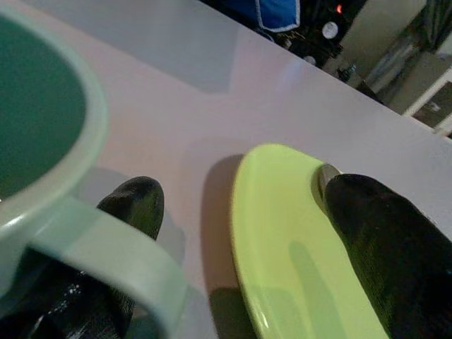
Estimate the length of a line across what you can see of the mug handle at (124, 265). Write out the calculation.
True span ≈ 3.7 cm
Opposite edges: (51, 217), (183, 304)
Apparent span = √((183 − 51)² + (304 − 217)²) = 158 px
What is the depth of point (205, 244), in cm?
15.3
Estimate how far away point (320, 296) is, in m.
0.16
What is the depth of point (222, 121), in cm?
25.9
